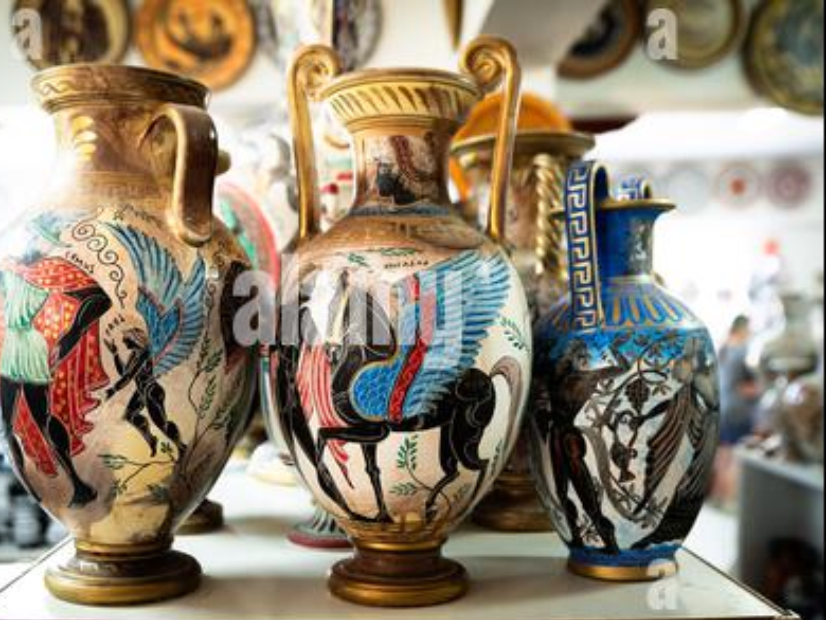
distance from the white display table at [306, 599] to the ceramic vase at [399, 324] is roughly 17.6 cm
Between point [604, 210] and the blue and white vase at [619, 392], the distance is 11.3 cm.
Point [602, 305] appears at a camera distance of 81.7 cm.
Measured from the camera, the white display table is 80.1 cm away.
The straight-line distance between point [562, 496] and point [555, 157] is 24.4 cm.
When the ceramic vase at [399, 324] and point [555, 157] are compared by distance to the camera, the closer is the ceramic vase at [399, 324].
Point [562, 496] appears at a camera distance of 82.9 cm.
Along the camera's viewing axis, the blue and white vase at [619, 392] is 79.7 cm out.
